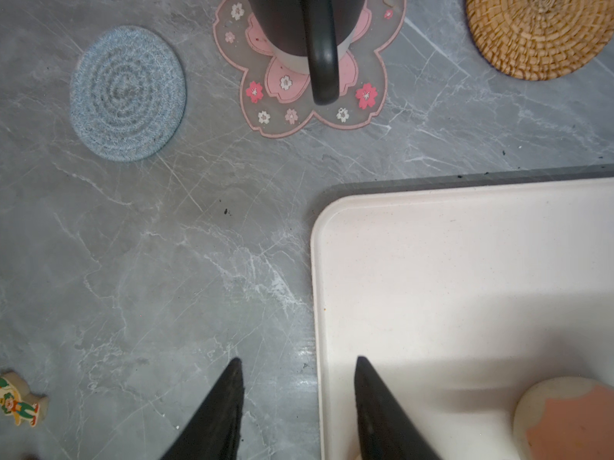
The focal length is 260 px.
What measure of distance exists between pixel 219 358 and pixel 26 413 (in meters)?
0.190

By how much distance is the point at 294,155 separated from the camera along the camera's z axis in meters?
0.214

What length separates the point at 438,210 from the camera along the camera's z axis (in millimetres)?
206

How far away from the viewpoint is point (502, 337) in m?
0.208

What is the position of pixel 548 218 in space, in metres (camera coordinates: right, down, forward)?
(0.183, -0.008, 0.202)

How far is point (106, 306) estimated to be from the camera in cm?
23.1

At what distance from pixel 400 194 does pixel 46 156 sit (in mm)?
313

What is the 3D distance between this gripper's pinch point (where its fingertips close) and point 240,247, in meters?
0.141

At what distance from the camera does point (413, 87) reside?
20.6 centimetres

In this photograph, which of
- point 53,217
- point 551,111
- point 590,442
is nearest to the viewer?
point 590,442

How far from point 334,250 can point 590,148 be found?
0.204m

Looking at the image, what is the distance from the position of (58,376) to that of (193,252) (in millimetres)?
175

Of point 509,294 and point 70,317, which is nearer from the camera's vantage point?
point 509,294

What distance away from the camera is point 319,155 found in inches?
8.38

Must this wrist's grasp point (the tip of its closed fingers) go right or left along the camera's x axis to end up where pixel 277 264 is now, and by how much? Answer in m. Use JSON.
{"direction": "left", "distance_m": 0.022}

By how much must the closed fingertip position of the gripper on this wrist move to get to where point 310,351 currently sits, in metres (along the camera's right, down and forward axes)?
(0.006, 0.047, 0.126)

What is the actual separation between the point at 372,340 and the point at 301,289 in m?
0.069

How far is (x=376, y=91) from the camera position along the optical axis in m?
0.206

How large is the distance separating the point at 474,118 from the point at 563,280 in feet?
0.440

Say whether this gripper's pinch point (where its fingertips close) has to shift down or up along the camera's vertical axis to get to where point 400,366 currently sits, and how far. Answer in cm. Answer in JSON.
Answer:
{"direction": "down", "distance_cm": 5.4}

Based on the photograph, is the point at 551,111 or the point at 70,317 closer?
the point at 551,111

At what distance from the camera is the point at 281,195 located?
21.6cm

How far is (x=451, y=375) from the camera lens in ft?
0.696

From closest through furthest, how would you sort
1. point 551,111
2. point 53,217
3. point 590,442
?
1. point 590,442
2. point 551,111
3. point 53,217

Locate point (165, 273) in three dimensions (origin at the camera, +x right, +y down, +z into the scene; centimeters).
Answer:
(-12.6, 3.6, 22.6)

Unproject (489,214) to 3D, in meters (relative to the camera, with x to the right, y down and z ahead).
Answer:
(0.141, -0.012, 0.204)

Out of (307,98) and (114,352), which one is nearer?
(307,98)
